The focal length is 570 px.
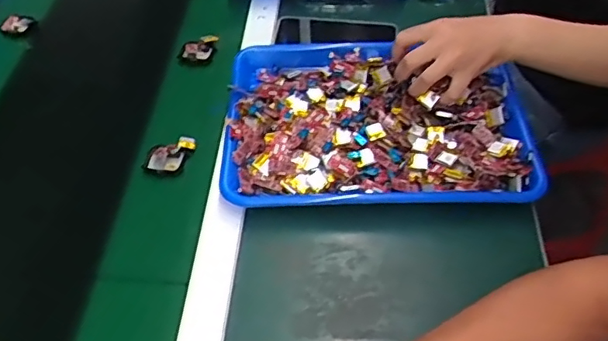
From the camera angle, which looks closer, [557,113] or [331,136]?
[331,136]

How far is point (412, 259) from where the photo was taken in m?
0.551

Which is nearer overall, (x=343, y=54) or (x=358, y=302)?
(x=358, y=302)

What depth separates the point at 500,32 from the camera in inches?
24.18

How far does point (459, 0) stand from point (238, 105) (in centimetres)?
37.6

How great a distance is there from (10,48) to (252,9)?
34.0 cm

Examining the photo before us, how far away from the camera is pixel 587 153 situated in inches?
40.15

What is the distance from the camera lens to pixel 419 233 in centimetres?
55.9

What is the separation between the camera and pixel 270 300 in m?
0.526

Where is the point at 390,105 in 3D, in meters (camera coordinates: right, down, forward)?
(0.099, -0.075, 0.651)

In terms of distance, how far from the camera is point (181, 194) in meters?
0.621

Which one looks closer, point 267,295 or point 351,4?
point 267,295

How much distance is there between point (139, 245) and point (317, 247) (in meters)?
0.208

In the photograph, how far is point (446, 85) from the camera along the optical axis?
625mm

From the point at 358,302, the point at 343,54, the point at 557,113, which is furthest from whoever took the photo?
the point at 557,113

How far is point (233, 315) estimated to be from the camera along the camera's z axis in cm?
51.1

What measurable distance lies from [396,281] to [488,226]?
10.8cm

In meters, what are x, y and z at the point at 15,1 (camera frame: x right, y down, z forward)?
(-0.552, -0.322, 1.085)

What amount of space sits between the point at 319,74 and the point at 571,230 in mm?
726

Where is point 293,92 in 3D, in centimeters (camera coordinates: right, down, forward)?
(-1.3, -9.3, 67.9)

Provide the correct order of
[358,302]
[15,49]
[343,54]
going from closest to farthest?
[358,302] < [343,54] < [15,49]

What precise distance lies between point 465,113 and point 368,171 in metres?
0.136

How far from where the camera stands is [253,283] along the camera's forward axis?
0.534 meters
